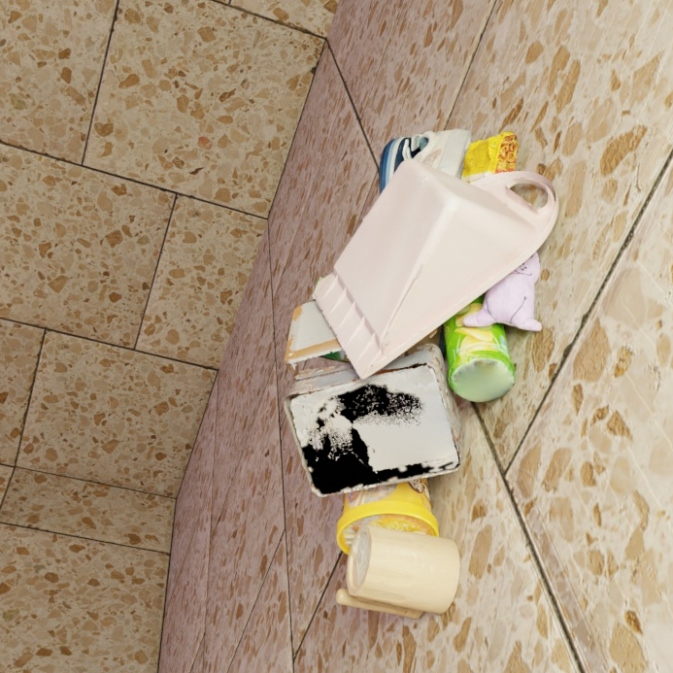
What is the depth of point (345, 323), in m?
1.20
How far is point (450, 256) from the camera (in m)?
0.93
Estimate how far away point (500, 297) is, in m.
0.94
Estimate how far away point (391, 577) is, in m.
0.95
